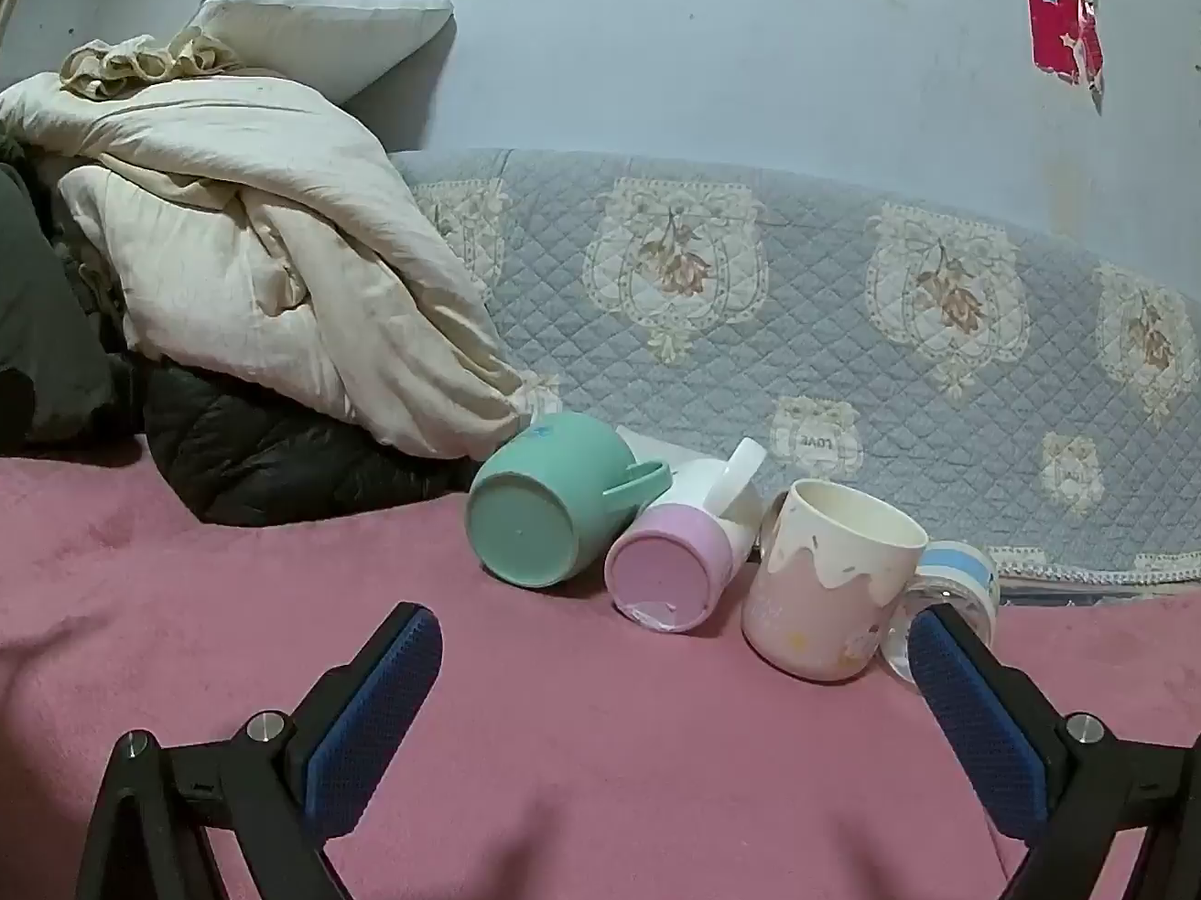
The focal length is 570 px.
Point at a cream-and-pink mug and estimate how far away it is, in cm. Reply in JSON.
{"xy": [841, 555], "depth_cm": 26.4}
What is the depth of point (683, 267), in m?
0.563
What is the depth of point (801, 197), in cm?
54.9
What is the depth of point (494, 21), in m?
0.612
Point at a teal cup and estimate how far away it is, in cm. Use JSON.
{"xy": [557, 493], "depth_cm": 29.0}
